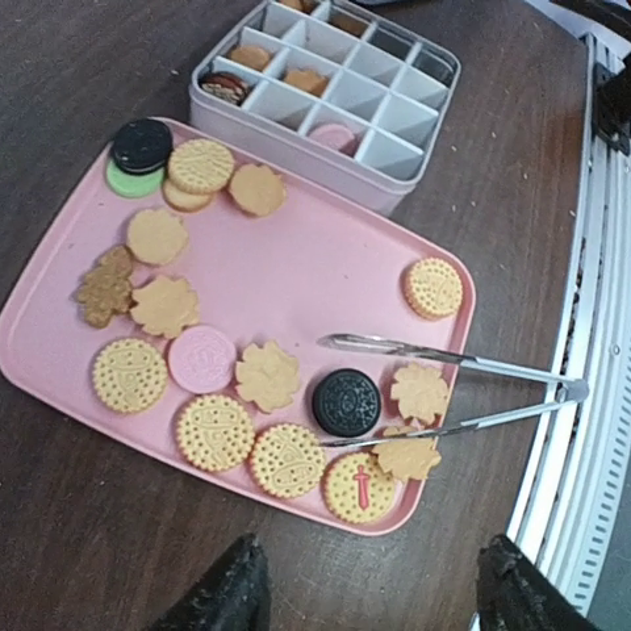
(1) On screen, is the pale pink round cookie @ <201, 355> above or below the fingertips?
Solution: above
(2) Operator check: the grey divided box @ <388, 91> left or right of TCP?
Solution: right
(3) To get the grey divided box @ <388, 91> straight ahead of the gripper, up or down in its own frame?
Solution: up
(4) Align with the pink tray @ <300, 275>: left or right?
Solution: left
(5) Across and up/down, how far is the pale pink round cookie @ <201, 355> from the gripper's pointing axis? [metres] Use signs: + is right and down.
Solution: (-0.108, 0.037)
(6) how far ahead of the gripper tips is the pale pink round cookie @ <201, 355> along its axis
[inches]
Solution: 6.7
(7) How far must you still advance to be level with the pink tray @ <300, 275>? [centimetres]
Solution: 23.2
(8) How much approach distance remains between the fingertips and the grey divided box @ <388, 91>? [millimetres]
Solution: 304
